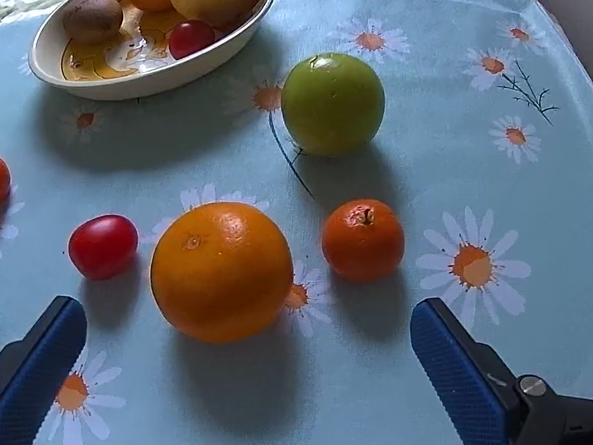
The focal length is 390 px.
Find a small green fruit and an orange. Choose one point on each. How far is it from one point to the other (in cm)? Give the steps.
Small green fruit: at (333, 95), depth ≈ 17.3 cm
Orange: at (221, 273), depth ≈ 13.1 cm
Offset across the image ≈ 8.7 cm
Depth offset = 17.3 - 13.1 = 4.2 cm
Straight-line distance = sqrt(offset across the image^2 + depth offset^2) = sqrt(8.7^2 + 4.2^2) = 9.7 cm
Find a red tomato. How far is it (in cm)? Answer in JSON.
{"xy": [102, 247], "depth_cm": 16.8}
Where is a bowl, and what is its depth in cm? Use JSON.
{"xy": [130, 58], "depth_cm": 27.4}
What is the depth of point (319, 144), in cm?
18.5
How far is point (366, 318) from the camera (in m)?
0.158
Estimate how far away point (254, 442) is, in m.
0.134
